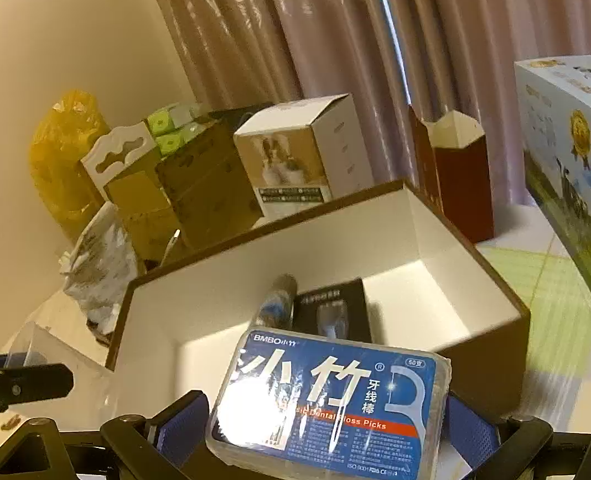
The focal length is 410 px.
[INFO] more distant: the point at x=483, y=86 or the point at x=288, y=230: the point at x=483, y=86
[INFO] farther from viewpoint the point at x=270, y=355 vs the point at x=296, y=459: the point at x=270, y=355
[INFO] sensor-to-point at x=388, y=229 distance: 18.8 inches
[INFO] closer to viewer the point at x=215, y=114 vs the point at x=310, y=413: the point at x=310, y=413
[INFO] Distance (the point at x=215, y=114, the point at x=310, y=413): 71.2 inches
